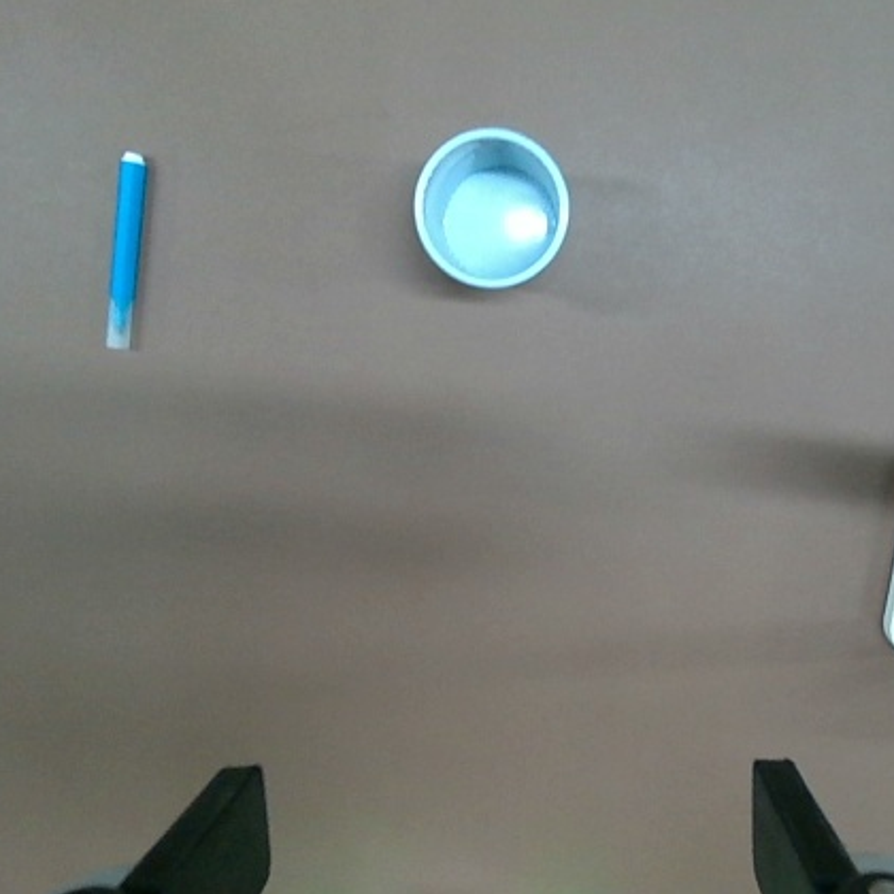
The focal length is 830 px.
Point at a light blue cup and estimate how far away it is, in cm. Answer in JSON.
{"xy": [490, 196], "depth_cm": 56.5}
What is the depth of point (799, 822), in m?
0.123
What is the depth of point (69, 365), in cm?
58.6
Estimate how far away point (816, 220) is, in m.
0.579
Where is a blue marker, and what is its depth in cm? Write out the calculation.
Position in the image: (130, 164)
Edge pixels: (119, 348), (135, 153)
Size in pixels = sqrt((135 - 119)^2 + (348 - 153)^2) = 196 px
Actual size: about 13.2 cm
Distance from the camera = focal length * actual size / size in pixels = 830 * 13.2 / 196 = 55.9 cm
